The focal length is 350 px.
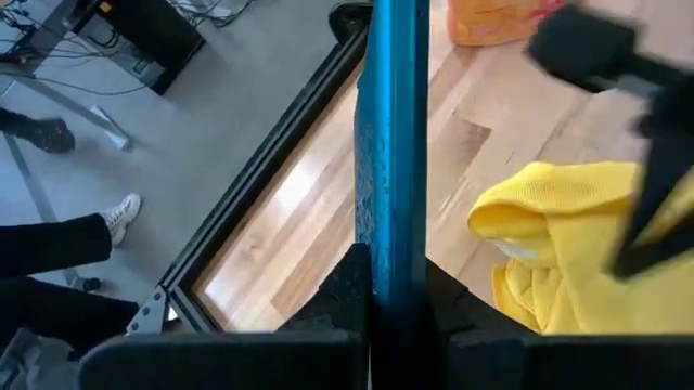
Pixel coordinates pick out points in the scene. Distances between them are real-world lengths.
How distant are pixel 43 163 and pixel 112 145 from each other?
903 millimetres

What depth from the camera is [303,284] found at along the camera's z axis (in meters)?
0.364

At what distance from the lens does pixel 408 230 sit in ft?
0.230

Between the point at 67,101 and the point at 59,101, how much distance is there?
5.4cm

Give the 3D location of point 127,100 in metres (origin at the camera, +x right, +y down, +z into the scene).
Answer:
(-1.797, -0.794, 2.806)

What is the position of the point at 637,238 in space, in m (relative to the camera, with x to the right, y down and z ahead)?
(0.142, 0.020, 0.171)

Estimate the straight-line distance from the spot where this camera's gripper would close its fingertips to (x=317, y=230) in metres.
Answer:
0.278

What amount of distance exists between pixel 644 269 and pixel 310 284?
0.886 ft

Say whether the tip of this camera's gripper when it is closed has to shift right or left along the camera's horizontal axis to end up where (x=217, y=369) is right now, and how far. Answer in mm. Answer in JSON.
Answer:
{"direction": "left", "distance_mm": 23}

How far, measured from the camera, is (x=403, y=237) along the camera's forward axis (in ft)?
0.230

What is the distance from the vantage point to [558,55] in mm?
167

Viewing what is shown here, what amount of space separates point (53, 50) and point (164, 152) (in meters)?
1.252

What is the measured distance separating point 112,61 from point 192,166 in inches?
48.51

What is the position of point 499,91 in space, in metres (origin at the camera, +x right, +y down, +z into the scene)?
(0.152, -0.109, 0.357)

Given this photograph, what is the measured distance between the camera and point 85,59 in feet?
8.706

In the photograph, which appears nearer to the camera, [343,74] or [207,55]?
[343,74]

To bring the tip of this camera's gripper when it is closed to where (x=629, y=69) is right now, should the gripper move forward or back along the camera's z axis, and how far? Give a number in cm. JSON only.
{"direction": "forward", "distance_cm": 4.8}

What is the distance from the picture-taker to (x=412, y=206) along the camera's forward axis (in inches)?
2.76

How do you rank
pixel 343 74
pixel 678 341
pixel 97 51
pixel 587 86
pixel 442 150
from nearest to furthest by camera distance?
pixel 678 341
pixel 587 86
pixel 442 150
pixel 343 74
pixel 97 51

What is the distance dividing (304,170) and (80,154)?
3162 millimetres

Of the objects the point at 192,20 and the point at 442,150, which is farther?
the point at 192,20

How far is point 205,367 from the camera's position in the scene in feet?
0.113

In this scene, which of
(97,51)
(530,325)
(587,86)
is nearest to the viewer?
(587,86)

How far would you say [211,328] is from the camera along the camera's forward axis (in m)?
0.379

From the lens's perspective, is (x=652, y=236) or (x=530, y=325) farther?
(x=530, y=325)

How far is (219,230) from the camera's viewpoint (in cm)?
43.3

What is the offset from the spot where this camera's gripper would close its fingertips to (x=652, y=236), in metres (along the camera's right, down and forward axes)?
(0.137, 0.000, 0.059)
